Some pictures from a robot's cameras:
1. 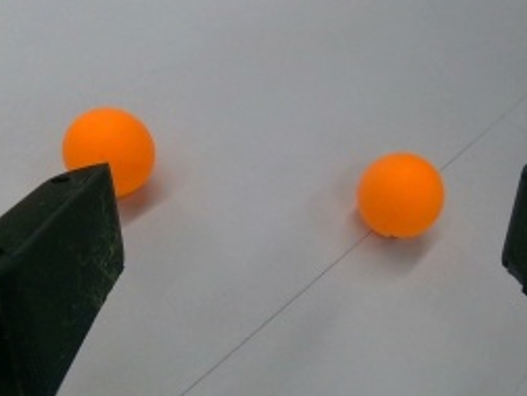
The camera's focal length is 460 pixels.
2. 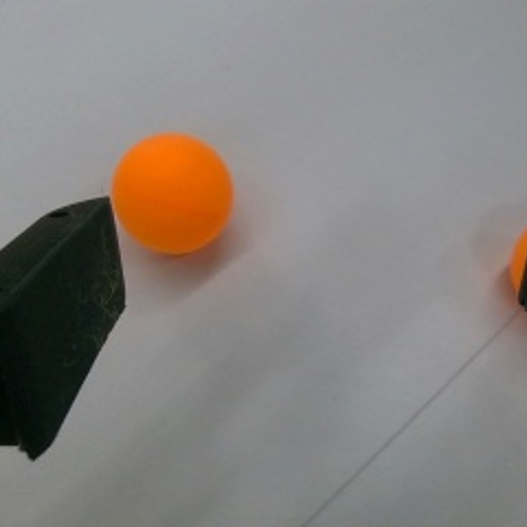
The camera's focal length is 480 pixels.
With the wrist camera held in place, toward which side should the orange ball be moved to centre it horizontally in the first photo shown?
left
